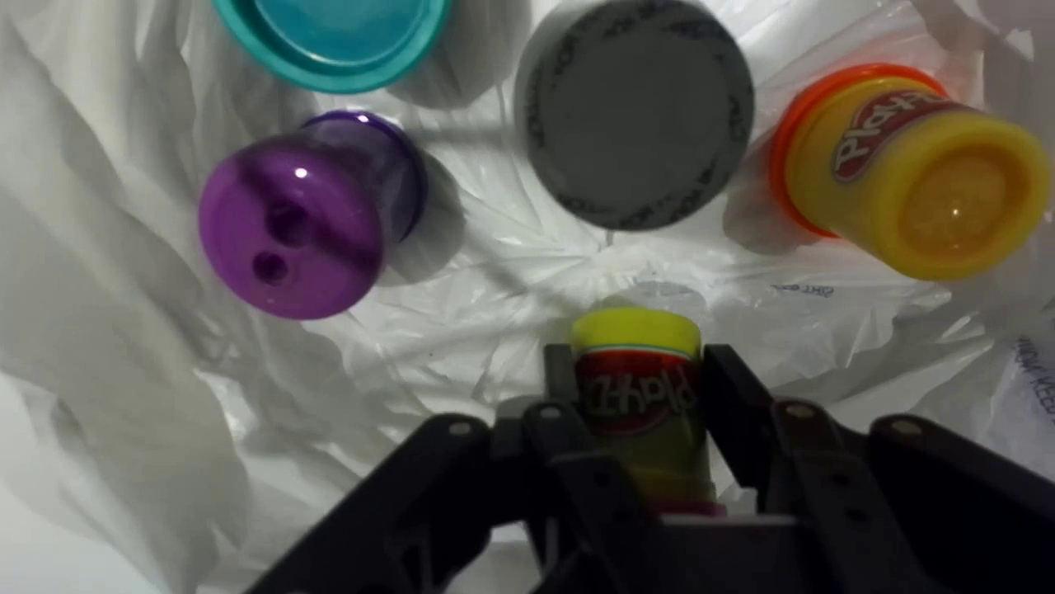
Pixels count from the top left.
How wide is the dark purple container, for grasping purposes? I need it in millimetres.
42 mm
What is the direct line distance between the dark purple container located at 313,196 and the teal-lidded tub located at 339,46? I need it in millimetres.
33 mm
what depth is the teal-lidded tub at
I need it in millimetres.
129 mm
